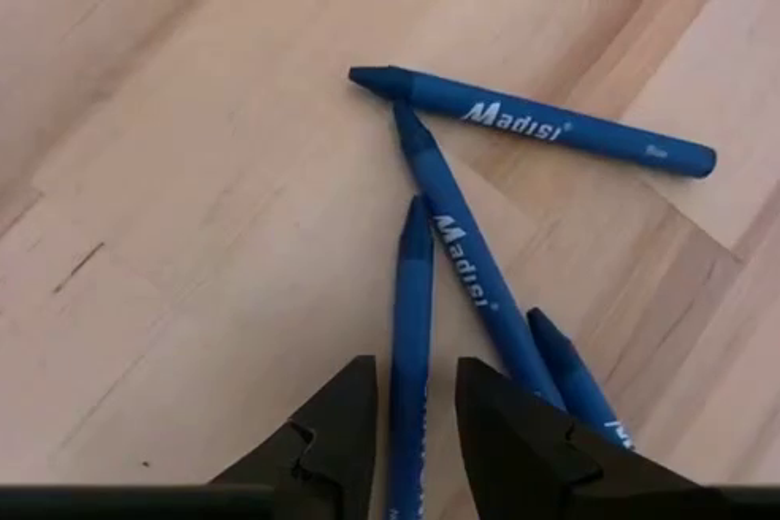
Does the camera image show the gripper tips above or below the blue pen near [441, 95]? below
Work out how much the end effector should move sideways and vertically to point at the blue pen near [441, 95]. right by 5 mm, then up by 56 mm
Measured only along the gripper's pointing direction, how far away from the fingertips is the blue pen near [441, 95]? 24 mm
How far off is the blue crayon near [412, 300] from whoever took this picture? 107 mm
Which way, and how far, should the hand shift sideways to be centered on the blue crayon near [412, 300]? left by 2 mm
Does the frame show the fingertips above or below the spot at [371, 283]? below
